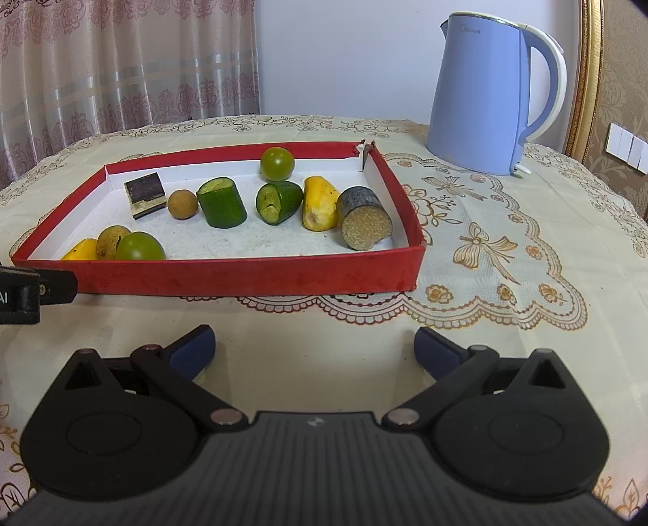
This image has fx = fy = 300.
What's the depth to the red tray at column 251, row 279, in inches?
6.6
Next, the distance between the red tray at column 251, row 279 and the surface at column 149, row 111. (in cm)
103.1
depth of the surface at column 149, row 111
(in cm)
86.5
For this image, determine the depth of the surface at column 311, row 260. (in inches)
6.3
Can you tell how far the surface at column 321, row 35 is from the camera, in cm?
97.5
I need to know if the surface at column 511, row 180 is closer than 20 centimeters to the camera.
no
